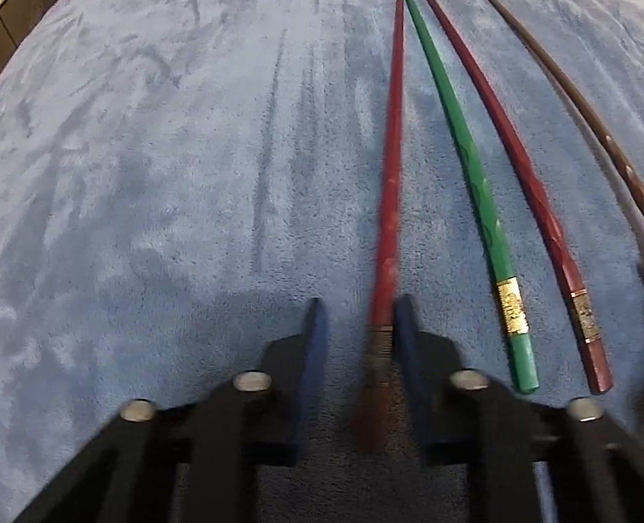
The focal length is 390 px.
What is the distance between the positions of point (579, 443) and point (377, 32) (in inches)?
8.01

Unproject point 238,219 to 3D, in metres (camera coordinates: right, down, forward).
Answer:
(-0.032, -0.015, 0.143)

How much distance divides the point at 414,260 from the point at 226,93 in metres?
0.118

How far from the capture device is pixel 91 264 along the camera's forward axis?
140 millimetres

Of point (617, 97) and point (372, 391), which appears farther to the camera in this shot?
point (617, 97)

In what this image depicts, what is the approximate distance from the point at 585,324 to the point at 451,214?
0.217ft

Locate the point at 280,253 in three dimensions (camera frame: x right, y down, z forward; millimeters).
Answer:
(-15, -3, 137)

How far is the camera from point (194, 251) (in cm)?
14.0

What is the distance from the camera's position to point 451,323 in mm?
123

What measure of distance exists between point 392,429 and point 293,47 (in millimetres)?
180

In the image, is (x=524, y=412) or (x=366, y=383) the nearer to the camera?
(x=524, y=412)

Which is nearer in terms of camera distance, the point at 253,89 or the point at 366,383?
the point at 366,383

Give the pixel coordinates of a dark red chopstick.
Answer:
(537, 199)

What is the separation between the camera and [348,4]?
192mm

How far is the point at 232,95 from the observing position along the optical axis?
0.168m

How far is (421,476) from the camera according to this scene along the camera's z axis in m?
0.106

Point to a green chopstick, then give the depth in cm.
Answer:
(475,183), 13.8 cm

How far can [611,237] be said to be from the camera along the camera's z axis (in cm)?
12.7

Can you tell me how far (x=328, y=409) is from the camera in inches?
4.59
